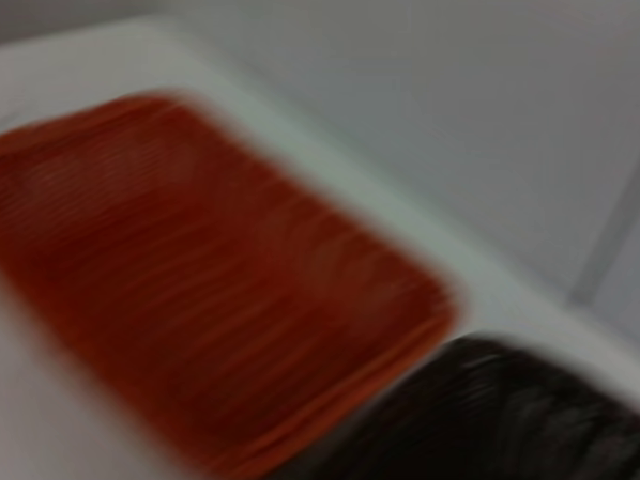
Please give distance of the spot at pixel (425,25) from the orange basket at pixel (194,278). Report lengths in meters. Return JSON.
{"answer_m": 0.267}
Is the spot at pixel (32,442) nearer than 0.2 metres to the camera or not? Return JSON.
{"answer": false}
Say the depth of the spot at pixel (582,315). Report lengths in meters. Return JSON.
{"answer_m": 0.512}
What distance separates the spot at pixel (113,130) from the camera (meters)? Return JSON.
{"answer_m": 0.490}
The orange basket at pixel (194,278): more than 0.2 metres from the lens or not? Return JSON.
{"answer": true}
